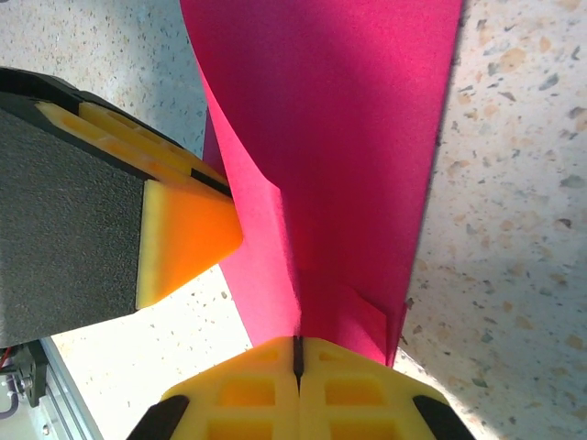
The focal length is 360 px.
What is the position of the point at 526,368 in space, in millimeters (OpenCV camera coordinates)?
(52, 33, 80)

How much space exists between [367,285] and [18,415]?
495 millimetres

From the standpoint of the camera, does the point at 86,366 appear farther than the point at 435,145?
Yes

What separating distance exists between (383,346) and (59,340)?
32.8 cm

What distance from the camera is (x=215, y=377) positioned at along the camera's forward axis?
6.9 centimetres

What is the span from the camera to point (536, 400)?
7.9 cm

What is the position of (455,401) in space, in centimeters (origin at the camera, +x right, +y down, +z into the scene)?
(4.1, 4.5, 9.1)

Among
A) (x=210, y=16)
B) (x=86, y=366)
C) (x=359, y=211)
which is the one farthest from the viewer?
(x=86, y=366)

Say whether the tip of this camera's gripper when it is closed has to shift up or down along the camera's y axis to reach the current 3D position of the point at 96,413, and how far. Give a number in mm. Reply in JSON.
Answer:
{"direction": "down", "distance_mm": 110}

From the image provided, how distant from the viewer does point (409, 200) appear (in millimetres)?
92

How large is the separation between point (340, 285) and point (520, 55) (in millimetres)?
70

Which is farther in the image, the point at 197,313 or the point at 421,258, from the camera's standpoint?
the point at 197,313

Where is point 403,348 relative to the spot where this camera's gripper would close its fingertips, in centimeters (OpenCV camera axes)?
(2.9, 0.0, 0.6)

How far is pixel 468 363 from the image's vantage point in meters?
0.088

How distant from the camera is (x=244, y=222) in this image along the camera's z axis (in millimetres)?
106

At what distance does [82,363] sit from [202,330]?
0.183 meters

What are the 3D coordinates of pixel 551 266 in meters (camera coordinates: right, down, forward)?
(0.054, 0.009, 0.075)

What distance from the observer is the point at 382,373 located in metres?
0.069

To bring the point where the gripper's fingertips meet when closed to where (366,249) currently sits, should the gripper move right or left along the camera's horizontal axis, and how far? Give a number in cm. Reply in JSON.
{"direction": "right", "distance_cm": 1.8}

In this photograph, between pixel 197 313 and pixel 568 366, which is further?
pixel 197 313

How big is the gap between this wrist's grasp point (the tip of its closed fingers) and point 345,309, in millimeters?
20

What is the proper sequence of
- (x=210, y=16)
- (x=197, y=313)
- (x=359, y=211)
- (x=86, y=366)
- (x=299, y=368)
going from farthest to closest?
(x=86, y=366)
(x=197, y=313)
(x=210, y=16)
(x=359, y=211)
(x=299, y=368)

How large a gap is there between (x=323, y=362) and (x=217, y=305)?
88mm

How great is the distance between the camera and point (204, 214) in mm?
99

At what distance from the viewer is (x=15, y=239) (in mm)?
79

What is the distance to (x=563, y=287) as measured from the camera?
74 millimetres
